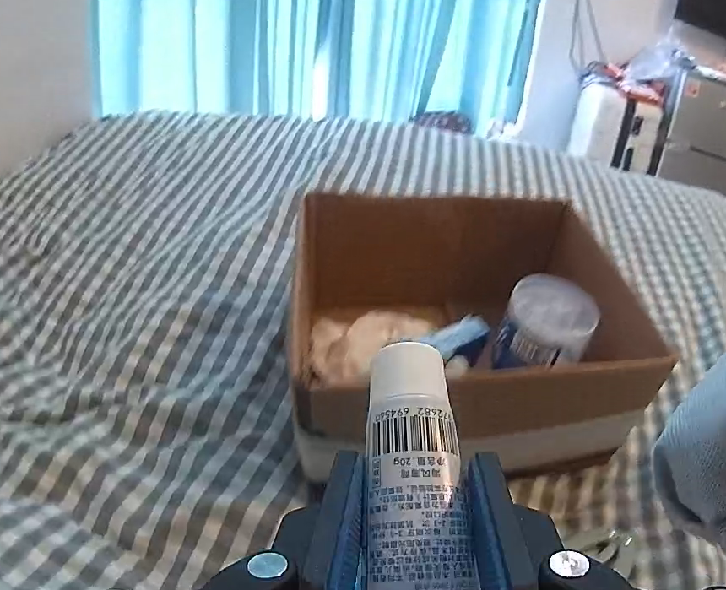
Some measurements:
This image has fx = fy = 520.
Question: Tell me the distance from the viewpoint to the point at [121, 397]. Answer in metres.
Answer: ~0.334 m.

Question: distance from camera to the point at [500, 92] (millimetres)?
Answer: ~2240 mm.

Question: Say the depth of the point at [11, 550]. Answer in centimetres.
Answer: ~19.8 cm.

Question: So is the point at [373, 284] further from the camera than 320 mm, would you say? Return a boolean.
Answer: True

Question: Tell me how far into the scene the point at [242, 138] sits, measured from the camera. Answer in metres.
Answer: ~0.703 m.

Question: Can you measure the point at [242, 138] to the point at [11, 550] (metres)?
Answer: ~0.612 m.

